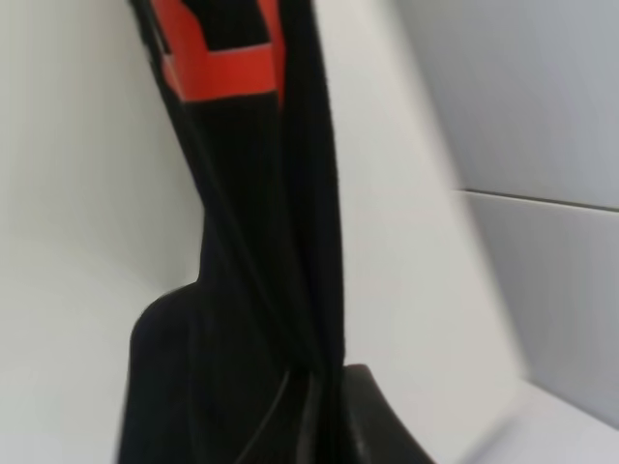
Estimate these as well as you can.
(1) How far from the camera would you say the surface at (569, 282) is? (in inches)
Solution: approx. 22.3 inches
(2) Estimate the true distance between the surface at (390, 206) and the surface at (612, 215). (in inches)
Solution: approx. 7.3 inches
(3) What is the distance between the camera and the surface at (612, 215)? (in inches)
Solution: approx. 19.2 inches
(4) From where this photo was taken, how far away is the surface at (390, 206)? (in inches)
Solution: approx. 18.7 inches
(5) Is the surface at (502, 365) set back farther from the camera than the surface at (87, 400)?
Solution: yes
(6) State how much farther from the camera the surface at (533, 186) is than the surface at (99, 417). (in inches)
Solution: approx. 6.8 inches
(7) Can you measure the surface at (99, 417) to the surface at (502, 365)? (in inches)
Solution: approx. 17.3 inches
